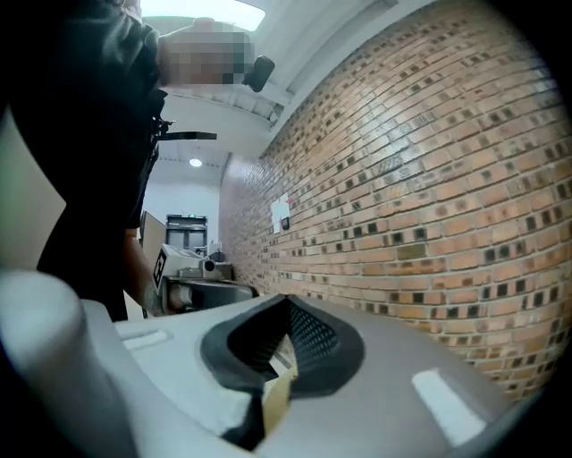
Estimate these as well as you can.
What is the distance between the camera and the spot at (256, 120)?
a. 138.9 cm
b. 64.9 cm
a
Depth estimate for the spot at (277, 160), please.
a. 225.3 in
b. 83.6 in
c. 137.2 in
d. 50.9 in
d
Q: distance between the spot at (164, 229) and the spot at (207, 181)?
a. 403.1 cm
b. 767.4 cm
a
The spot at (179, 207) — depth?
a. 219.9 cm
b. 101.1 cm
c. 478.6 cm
c
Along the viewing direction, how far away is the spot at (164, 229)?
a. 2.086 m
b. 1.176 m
a
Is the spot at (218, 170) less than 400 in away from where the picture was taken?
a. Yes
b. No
a
